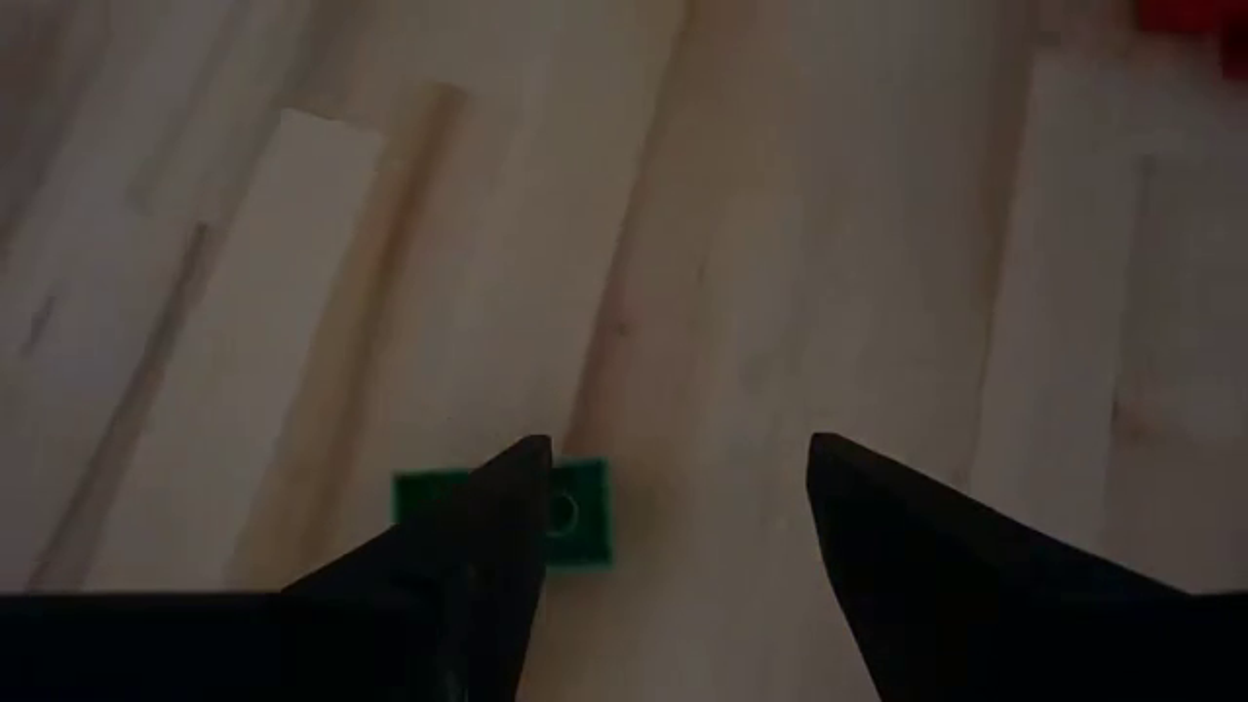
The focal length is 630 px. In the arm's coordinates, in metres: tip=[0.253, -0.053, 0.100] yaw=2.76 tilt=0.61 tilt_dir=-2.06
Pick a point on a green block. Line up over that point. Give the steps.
Green block: at (578, 535)
Spot straight below the gripper: (638, 492)
Error right in the picture ≈ -0.020 m
Error up in the picture ≈ -0.012 m
Picture right, in the arm's axes = (cos(yaw), sin(yaw)) = (cos(2.76), sin(2.76)) = (-0.928, 0.372)
Picture up, in the arm's axes = (-sin(yaw), cos(yaw)) = (-0.372, -0.928)
Move = error right * picture right + error up * picture up = -0.020 * (-0.928, 0.372) + (-0.012) * (-0.372, -0.928) = (0.023, 0.004) m
Target = tip + move = (0.253, -0.053) + (0.023, 0.004) = (0.276, -0.049) m
Length of the move = sqrt(0.023^2 + 0.004^2) = 0.023 m
Lined up before moving (within 0.02 m)? 0.023 >= 0.02, so no
